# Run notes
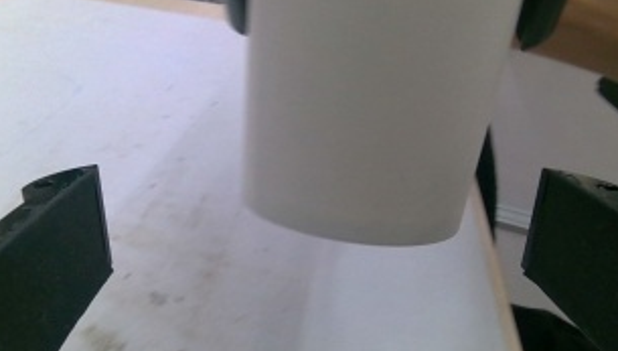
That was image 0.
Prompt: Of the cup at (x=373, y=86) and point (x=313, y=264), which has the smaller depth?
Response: cup at (x=373, y=86)

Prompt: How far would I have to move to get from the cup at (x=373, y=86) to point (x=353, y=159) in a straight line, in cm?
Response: 1.6

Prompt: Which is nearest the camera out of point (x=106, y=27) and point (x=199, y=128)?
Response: point (x=199, y=128)

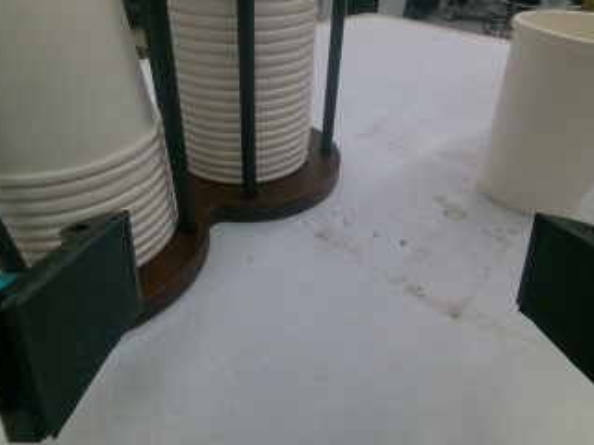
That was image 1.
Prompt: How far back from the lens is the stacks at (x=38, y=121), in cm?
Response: 11.4

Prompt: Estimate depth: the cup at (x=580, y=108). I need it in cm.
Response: 17.7

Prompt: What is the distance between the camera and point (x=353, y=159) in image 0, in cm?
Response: 9.4

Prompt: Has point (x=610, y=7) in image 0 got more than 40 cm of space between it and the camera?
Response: No

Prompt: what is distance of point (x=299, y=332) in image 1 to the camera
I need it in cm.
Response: 15.2

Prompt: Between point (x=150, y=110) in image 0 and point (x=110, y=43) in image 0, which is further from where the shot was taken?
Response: point (x=110, y=43) in image 0

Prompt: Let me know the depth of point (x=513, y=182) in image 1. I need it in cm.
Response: 21.6

